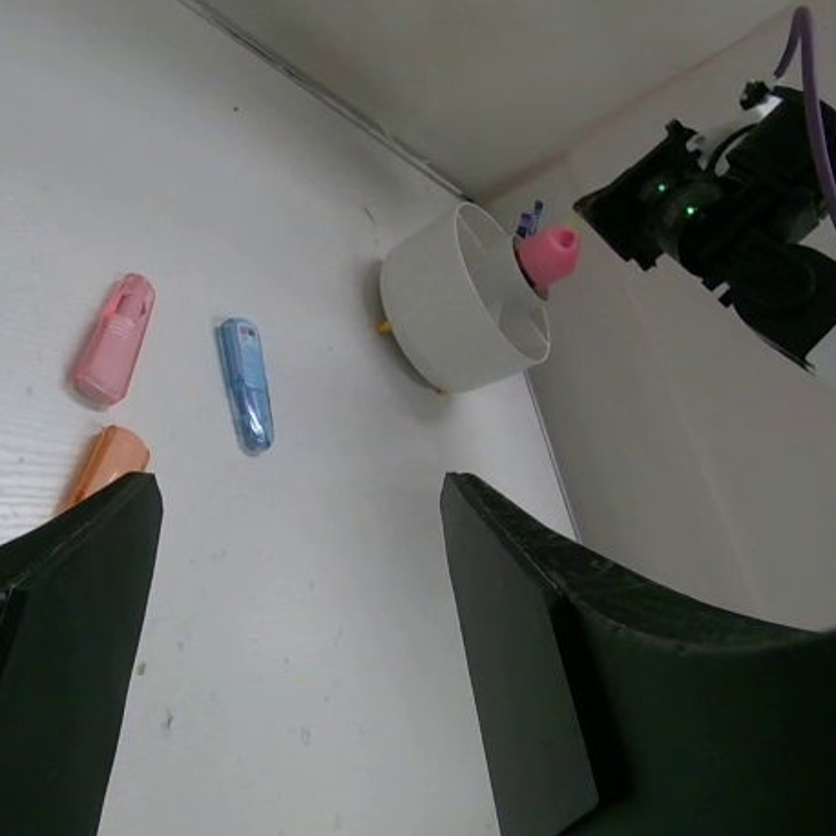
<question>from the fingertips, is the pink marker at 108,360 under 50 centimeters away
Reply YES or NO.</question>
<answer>YES.</answer>
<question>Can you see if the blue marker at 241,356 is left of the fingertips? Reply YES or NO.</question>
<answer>YES.</answer>
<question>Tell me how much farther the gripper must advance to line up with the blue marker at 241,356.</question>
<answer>21.4 centimeters from the fingertips.</answer>
